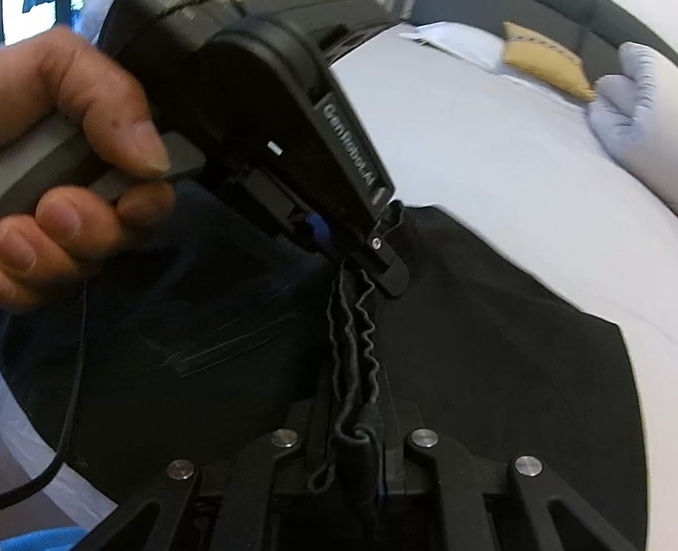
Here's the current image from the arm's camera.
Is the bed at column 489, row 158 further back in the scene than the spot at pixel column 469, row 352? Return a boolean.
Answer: True
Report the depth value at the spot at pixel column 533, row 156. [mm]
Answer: 534 millimeters
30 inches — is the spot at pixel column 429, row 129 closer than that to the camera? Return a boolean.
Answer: True
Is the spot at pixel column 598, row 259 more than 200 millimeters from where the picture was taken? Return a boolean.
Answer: True
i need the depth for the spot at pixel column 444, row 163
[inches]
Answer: 16.5 inches
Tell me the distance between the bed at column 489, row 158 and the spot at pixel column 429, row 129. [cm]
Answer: 10.5 centimeters
